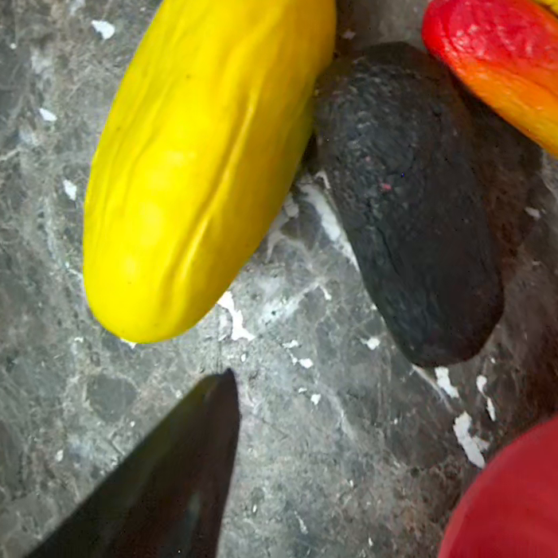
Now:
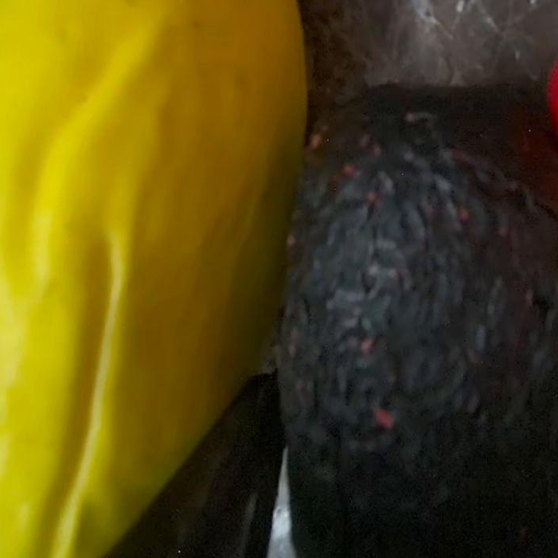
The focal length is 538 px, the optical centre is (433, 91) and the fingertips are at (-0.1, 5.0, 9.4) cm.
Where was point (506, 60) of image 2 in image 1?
[409, 13]
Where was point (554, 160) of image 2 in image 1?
[425, 57]
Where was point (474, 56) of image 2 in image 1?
[390, 12]
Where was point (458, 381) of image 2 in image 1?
[411, 158]
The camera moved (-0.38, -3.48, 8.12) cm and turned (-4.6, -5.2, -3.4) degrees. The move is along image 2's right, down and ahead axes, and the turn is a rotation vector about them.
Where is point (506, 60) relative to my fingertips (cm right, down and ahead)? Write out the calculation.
Same point in image 1: (409, 13)
Lens distortion: small, but non-square pixels can throw off triangulation
Estimated depth ≈ 10.5 cm
Right of the camera = (x - centre x) × depth / focal length = (506 - 433) × 10.5 / 538 = 1.4 cm
Down from the camera = (y - centre y) × depth / focal length = (60 - 91) × 10.5 / 538 = -0.6 cm
Offset = (right, down, depth) - fingertips = (1.4, -0.6, 10.5) - (-0.1, 5.0, 9.4) = (1.5, -5.6, 1.1) cm
Would closing now pinch that exact spot? no
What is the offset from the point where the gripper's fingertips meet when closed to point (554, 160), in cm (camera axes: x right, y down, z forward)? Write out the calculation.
Same point in image 1: (425, 57)
Lens distortion: small
With the camera's turn undone = (425, 57) rotated by (4.6, 5.2, 3.4) degrees = (477, 14)
Parallax in y = 14 - 160 = -146 px
Pixels from centre = 14 - 91 = -77 px
Depth = (focal length × move down - pixels from centre × move ahead) / parallax = (538 × (-3.48) - (-77) × 8.12) / (-146) = (-1872.24 - (-625.24)) / (-146) = -1247 / (-146) = 8.5 cm
Right of the camera = (x - centre x) × depth / focal length = (554 - 433) × 8.5 / 538 = 1.9 cm
Down from the camera = (y - centre y) × depth / focal length = (160 - 91) × 8.5 / 538 = 1.1 cm
Offset = (right, down, depth) - fingertips = (1.9, 1.1, 8.5) - (-0.1, 5.0, 9.4) = (2.0, -3.9, -0.9) cm
Would closing now pinch that exact spot? no
